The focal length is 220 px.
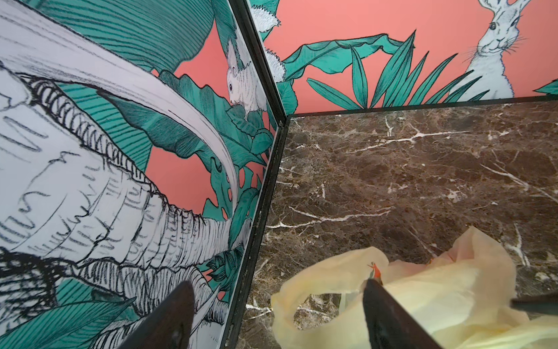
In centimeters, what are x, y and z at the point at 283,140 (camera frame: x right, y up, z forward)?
(1.4, 10.4, 70.4)

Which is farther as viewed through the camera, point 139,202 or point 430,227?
point 430,227

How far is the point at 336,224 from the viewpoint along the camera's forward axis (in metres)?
0.507

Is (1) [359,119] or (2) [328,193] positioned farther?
(1) [359,119]

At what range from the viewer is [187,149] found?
395 mm

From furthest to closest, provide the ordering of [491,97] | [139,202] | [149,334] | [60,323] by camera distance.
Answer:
1. [491,97]
2. [139,202]
3. [60,323]
4. [149,334]

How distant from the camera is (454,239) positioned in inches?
16.73

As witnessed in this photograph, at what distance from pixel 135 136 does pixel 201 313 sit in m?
0.332

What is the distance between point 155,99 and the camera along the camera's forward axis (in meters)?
0.330

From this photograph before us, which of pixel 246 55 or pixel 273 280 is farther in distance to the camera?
pixel 246 55

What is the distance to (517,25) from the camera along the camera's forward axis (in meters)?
0.446

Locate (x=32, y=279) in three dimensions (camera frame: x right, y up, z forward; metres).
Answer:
(-0.237, -0.094, 0.217)

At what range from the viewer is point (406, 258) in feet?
1.423

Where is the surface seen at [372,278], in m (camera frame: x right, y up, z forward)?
(0.142, -0.147, 0.349)

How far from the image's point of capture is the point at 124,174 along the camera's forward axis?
0.293 m

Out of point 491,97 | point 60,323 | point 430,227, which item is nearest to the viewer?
point 60,323

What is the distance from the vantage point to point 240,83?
0.557 m

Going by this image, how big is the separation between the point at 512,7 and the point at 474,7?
62 mm

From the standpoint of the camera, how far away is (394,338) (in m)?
0.073

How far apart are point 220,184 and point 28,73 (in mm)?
322

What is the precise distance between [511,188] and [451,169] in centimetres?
10.0

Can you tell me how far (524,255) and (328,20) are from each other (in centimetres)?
56.9

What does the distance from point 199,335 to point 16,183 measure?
38.0 centimetres
